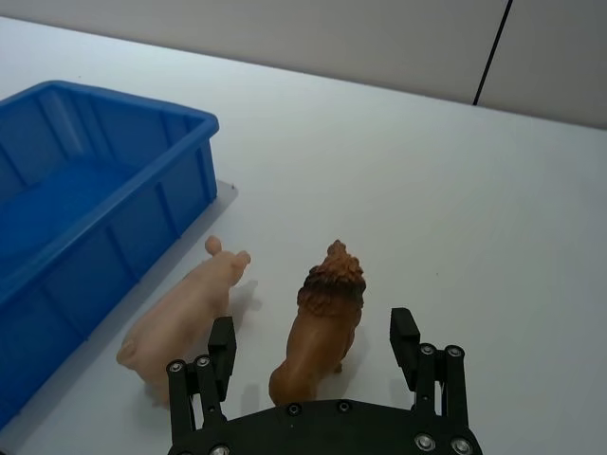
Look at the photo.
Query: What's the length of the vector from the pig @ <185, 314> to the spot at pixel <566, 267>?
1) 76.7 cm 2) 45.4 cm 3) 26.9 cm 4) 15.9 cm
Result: 3
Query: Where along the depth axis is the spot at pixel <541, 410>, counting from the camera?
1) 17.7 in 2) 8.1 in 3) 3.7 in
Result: 2
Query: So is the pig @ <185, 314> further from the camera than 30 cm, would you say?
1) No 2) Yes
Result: 1
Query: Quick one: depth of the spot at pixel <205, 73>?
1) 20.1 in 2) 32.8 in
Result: 1
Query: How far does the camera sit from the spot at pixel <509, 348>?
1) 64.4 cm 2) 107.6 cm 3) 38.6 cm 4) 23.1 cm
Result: 4
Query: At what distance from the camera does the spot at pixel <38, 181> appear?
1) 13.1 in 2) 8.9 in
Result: 1
